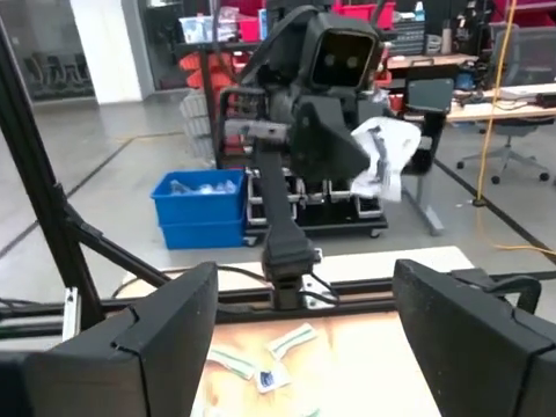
What's the depth to the spot at column 119, row 122? Answer: around 5.46 meters
Please give distance of the spot at column 119, row 122 from the spot at column 7, row 258. Answer: around 3.44 meters
From this vantage point, how far off is the spot at column 139, row 56? Answer: around 5.62 meters
Looking at this photo, is the spot at column 50, row 80 farther from the camera than the spot at column 7, row 258? Reply YES or NO. Answer: YES
what depth is the spot at column 51, row 134 at Answer: around 5.16 meters
How do the spot at column 438, row 45 and the spot at column 16, row 194 compare, which is closer to the camera? Answer: the spot at column 16, row 194
Tell me how far it is between the spot at column 139, row 56 and the spot at column 438, row 45. Answer: around 4.30 meters
In three-dimensional space, how far apart are the spot at column 50, row 80 and the spot at column 16, row 194? Answer: around 3.07 meters
